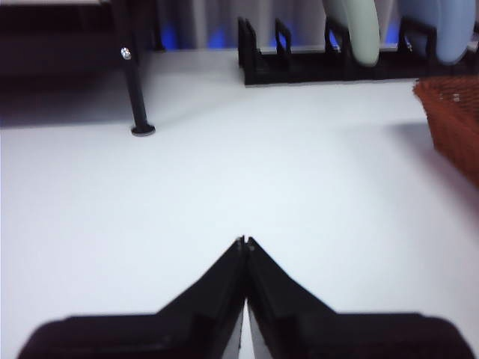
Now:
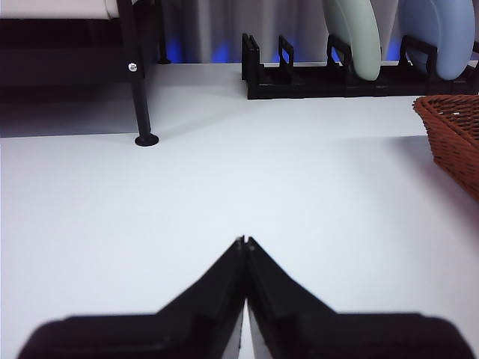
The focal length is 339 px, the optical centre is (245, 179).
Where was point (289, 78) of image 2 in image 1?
[287, 64]
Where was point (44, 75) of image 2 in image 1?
[35, 65]
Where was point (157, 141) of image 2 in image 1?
[153, 131]
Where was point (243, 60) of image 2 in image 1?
[239, 46]
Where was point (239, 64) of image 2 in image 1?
[236, 51]
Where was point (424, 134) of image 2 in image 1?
[424, 119]
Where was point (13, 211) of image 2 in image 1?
[9, 205]
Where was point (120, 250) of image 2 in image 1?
[118, 242]
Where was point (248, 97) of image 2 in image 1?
[245, 85]
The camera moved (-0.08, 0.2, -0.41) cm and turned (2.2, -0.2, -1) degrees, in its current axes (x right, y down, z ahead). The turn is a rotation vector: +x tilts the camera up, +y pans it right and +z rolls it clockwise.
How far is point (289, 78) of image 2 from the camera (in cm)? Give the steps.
Match in image 1: (287, 64)
Lens distortion: small
With the camera's turn undone = (287, 64) rotated by (-2.2, 0.2, 1) degrees = (290, 79)
Disparity in x = 290 - 289 = 1 px, too small to triangulate
Estimated depth ~ 57.8 cm
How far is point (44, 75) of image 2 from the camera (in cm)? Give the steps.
Match in image 1: (35, 65)
Lens distortion: small
With the camera's turn undone = (35, 65) rotated by (-2.2, 0.2, 1) degrees = (41, 76)
Disparity in x = 41 - 44 = -3 px, too small to triangulate
Estimated depth ~ 35.1 cm
